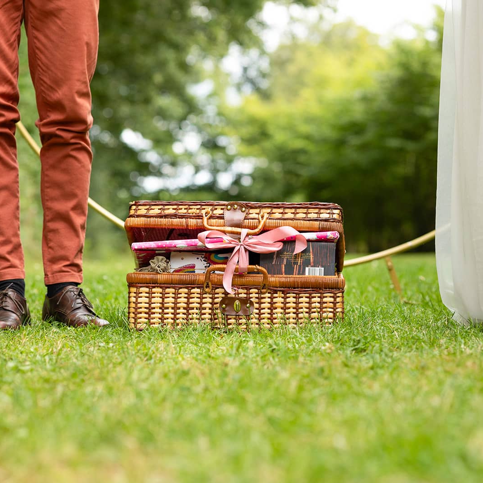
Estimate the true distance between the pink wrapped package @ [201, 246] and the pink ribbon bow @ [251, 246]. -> 0.10 meters
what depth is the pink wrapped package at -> 2.07 meters
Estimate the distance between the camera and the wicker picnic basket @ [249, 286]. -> 2.07 meters
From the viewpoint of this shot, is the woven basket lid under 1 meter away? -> No
